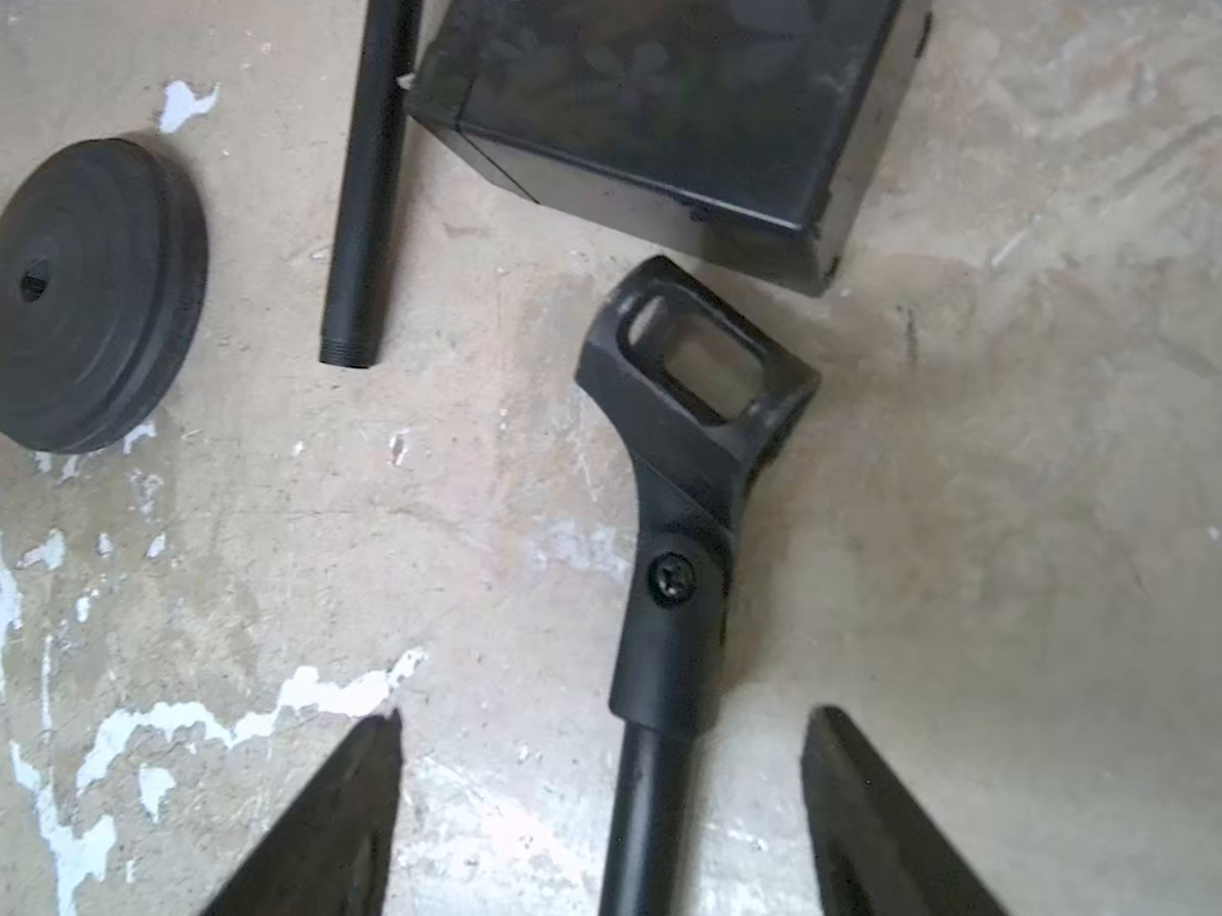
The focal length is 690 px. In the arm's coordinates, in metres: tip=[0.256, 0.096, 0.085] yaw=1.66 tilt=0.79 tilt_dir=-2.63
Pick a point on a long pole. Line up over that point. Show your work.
Long pole: pixel (664, 599)
Going straight down, the gripper lands at: (695, 687)
Error right in the image ≈ -0.006 m
Error up in the image ≈ 0.016 m
Image right, in the arm's axes = (cos(yaw), sin(yaw)) = (cos(1.66), sin(1.66)) = (-0.089, 0.996)
Image up, in the arm's axes = (-sin(yaw), cos(yaw)) = (-0.996, -0.089)
Move = error right × image right + error up × image up = -0.006 × (-0.089, 0.996) + 0.016 × (-0.996, -0.089) = (-0.015, -0.007) m
Target = tip + move = (0.256, 0.096) + (-0.015, -0.007) = (0.241, 0.089) m
Length of the move = √((-0.015)² + (-0.007)²) = 0.017 m
Lined up to begin with (within 0.02 m)? 0.017 < 0.02, so yes
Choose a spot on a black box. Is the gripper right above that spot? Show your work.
Black box: pixel (680, 44)
Going straight down, the gripper lands at: (695, 687)
Error right in the image ≈ 0.009 m (measured in the arm's xy plane; from this camera angle, the point appears left of the landing spot)
Error up in the image ≈ 0.119 m
Image right, in the arm's axes = (cos(yaw), sin(yaw)) = (cos(1.66), sin(1.66)) = (-0.089, 0.996)
Image up, in the arm's axes = (-sin(yaw), cos(yaw)) = (-0.996, -0.089)
Move = error right × image right + error up × image up = 0.009 × (-0.089, 0.996) + 0.119 × (-0.996, -0.089) = (-0.119, -0.002) m
Target = tip + move = (0.256, 0.096) + (-0.119, -0.002) = (0.137, 0.094) m
Length of the move = √((-0.119)² + (-0.002)²) = 0.119 m
Lined up (within 0.02 m)? 0.119 ≥ 0.02, so no
